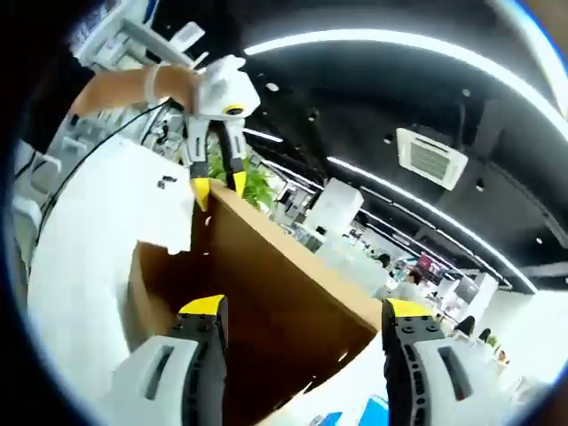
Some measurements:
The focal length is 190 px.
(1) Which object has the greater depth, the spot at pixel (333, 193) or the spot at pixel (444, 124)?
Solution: the spot at pixel (333, 193)
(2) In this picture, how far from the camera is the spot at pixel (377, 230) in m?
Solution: ~5.30 meters
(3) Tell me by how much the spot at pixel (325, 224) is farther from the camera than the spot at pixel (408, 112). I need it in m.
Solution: ~3.74 meters
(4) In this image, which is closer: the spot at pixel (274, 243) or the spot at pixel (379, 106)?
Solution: the spot at pixel (274, 243)
